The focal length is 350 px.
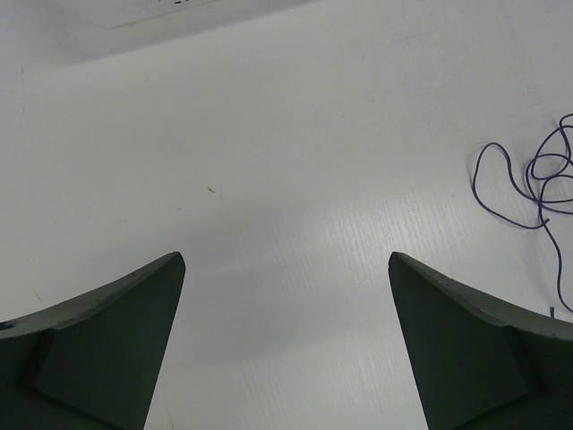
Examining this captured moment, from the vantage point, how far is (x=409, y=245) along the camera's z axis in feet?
1.000

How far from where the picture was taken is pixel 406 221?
30.6 cm

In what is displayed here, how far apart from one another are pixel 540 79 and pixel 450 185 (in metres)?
0.127

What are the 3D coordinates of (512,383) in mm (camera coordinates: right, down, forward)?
(44, 32, 68)

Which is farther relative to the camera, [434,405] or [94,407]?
[434,405]

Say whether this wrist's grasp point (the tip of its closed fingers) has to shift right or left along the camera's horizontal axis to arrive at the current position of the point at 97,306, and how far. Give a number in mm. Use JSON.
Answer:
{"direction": "left", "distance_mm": 47}

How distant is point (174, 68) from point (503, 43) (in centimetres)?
30.2

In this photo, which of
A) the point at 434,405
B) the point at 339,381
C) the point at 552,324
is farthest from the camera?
the point at 339,381

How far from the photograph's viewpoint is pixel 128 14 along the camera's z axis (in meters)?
0.327

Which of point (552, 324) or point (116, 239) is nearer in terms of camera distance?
point (552, 324)

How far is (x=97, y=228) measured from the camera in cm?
31.7

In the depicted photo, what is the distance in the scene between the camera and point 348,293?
30.4 cm

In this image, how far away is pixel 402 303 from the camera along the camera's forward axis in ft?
0.441

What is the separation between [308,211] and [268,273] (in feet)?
0.212

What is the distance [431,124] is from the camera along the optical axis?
312mm

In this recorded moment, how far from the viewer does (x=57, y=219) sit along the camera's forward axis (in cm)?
31.9

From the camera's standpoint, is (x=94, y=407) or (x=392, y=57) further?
(x=392, y=57)

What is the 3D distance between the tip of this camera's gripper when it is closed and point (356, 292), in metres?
0.172

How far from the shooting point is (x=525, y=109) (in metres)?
0.309

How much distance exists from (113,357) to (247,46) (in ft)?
0.999

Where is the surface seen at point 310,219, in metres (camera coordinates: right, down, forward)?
(0.019, -0.001, 0.310)

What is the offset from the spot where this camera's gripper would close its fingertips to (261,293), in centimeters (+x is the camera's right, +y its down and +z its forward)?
(-2.2, 4.6, 15.8)

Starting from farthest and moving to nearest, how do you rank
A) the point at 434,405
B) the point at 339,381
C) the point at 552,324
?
the point at 339,381 → the point at 434,405 → the point at 552,324

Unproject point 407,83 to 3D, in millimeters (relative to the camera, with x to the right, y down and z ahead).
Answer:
(108, -123, 315)

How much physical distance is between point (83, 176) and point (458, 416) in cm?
34.0

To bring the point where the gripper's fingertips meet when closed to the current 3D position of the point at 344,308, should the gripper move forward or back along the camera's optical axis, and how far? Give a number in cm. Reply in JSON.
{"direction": "forward", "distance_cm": 15.4}

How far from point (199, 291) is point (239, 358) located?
0.223 ft
